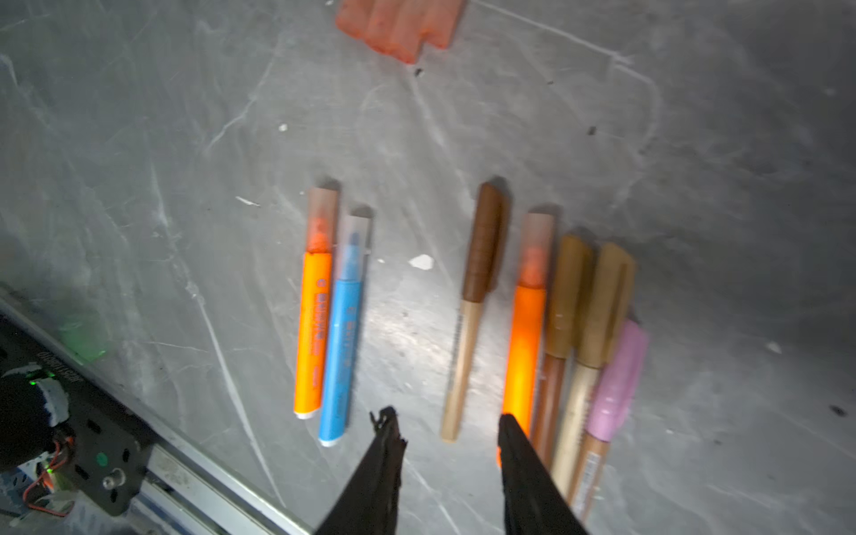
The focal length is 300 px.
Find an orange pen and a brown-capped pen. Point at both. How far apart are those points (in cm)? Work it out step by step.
Orange pen: at (313, 333), depth ≈ 18.0 cm
Brown-capped pen: at (472, 301), depth ≈ 16.0 cm
Gap across the image ≈ 9.6 cm
Depth gap = 18.0 - 16.0 = 2.0 cm
Distance = √(gap across the image² + depth gap²) = √(9.6² + 2.0²) = 9.8 cm
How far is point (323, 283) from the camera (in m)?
0.180
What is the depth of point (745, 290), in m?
0.143
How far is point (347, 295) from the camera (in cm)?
17.5
